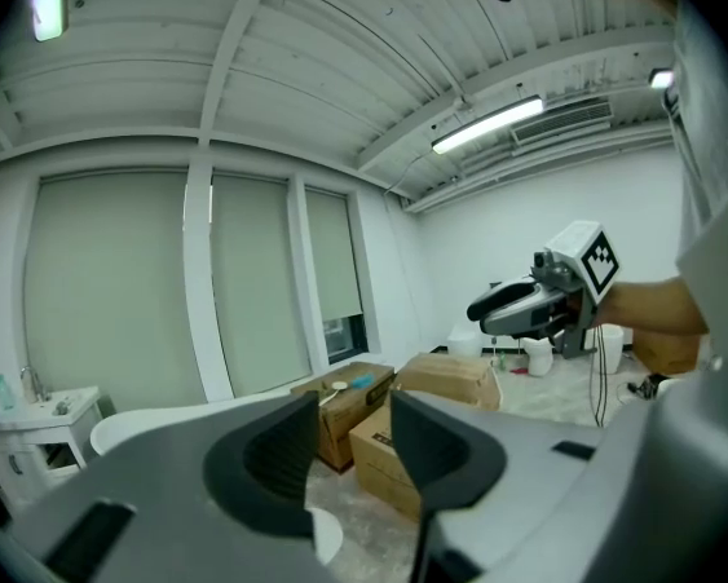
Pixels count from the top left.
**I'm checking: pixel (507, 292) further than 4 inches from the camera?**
Yes.

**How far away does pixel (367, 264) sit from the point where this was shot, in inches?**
94.4 inches.

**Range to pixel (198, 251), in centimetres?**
123.9 centimetres.

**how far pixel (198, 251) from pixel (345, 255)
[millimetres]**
1615 millimetres.

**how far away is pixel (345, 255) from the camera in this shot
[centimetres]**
244.4 centimetres.

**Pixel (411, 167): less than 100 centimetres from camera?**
No.

